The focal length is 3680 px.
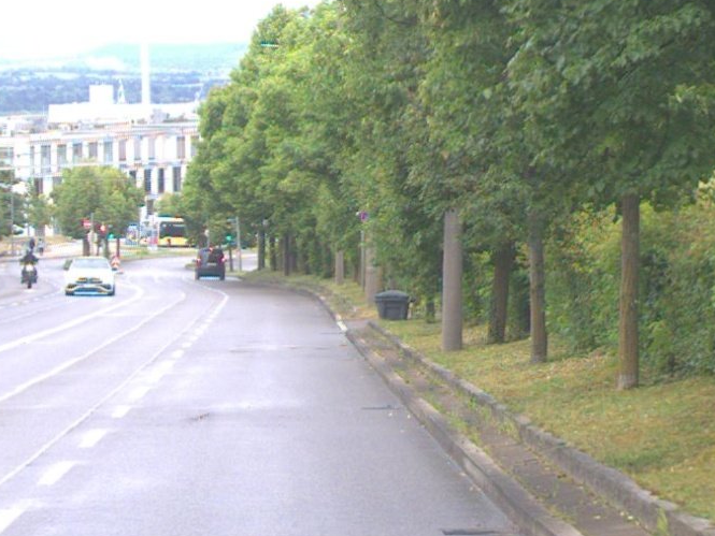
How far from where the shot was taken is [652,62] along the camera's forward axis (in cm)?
2152

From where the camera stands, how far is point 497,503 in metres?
25.4

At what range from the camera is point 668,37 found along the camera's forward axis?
21.6 m

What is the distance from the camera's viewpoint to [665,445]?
2578cm

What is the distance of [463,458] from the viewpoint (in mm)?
31515

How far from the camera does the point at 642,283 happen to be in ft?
131

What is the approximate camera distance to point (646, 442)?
26.1 m

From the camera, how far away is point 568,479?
83.7 ft

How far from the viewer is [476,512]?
24754 mm
